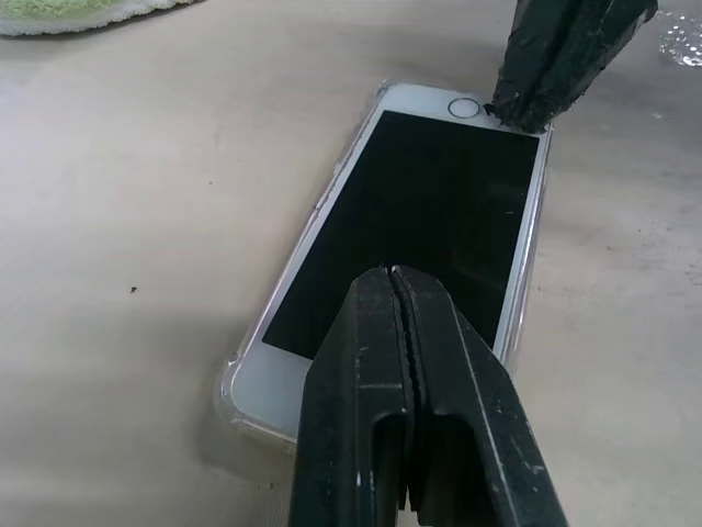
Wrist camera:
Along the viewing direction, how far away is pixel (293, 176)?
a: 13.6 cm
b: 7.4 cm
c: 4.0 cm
a
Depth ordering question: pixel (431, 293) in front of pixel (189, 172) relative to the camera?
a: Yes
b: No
a
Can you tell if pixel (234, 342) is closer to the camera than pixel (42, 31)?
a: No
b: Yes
b
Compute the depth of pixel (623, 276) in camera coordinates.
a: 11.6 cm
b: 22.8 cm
a
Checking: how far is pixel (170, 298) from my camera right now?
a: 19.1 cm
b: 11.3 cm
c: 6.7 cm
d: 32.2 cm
b
